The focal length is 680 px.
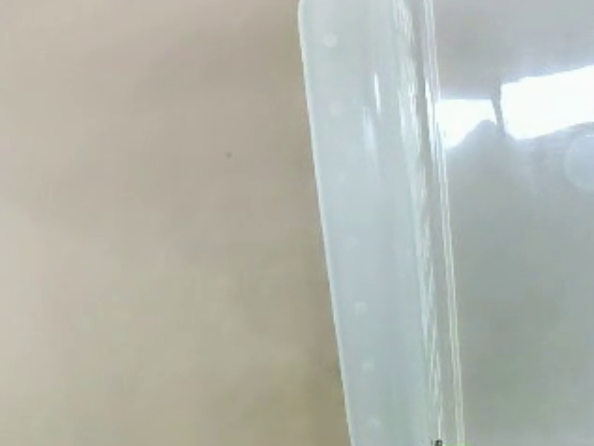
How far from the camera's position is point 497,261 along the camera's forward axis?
0.176 metres

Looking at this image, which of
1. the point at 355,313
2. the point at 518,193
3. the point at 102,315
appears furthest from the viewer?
the point at 102,315

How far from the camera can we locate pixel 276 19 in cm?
17.4

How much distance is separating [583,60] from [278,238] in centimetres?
9.4

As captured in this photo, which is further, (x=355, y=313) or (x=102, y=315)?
(x=102, y=315)

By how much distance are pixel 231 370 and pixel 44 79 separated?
0.102 meters

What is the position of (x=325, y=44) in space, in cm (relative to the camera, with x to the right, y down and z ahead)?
(0.3, -2.5, 9.2)

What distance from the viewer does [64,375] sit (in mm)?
209

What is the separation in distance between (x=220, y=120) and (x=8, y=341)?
0.104 meters

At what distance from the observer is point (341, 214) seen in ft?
0.311

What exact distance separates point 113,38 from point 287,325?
0.311ft

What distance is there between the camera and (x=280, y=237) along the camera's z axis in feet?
0.610

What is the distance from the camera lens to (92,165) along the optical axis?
0.192 m

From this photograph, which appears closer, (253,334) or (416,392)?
(416,392)

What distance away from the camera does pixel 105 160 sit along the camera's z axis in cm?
19.1

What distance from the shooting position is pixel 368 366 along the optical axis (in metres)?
0.099

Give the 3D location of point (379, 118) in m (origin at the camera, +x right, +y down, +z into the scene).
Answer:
(0.011, -0.014, 0.093)
